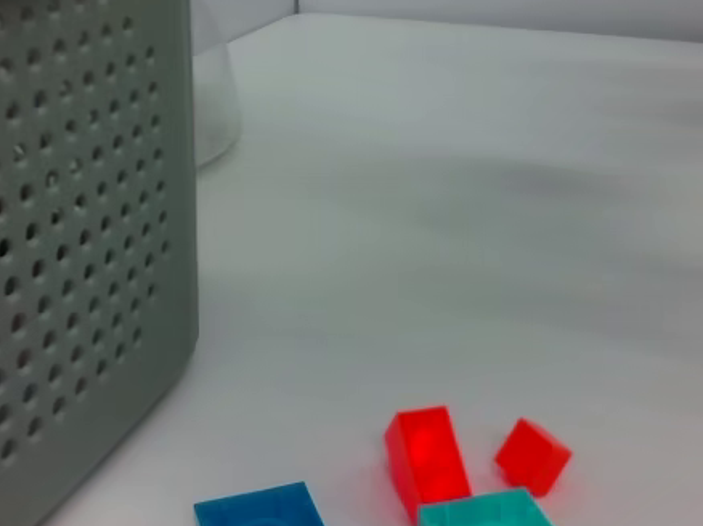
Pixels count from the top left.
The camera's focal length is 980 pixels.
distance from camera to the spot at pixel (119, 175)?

27.3 cm.

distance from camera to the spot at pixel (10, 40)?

21.7 cm.

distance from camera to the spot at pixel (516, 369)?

35.6 cm.

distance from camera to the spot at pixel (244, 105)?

64.1 cm.

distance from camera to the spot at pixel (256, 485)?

29.6 cm.

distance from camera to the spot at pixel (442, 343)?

37.2 cm.

